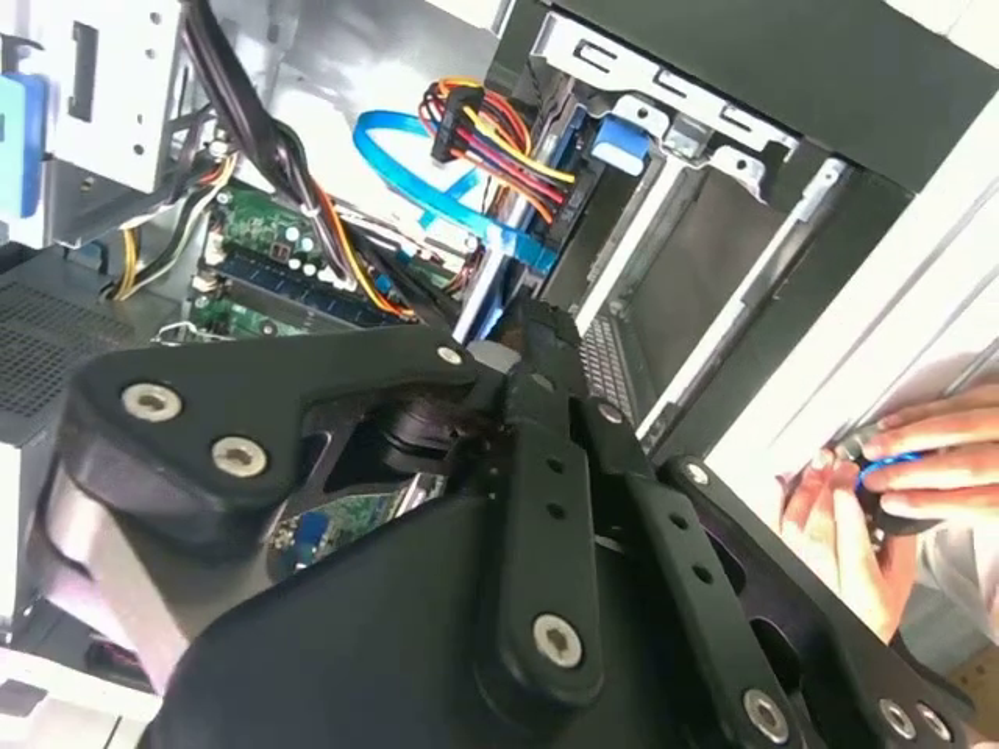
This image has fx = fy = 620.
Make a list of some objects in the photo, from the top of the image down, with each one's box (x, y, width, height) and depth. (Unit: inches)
metal drive bay bracket: [45, 0, 136, 192]; 7.2 in
metal drive bay bracket: [532, 12, 266, 142]; 6.7 in
multicolored power cable: [418, 78, 156, 145]; 7.8 in
metal drive bay bracket: [581, 94, 198, 109]; 7.7 in
blue plastic latch: [592, 115, 57, 61]; 7.6 in
metal drive bay bracket: [637, 158, 212, 288]; 7.8 in
green motherboard: [220, 187, 100, 77]; 14.1 in
green motherboard: [189, 295, 122, 44]; 15.3 in

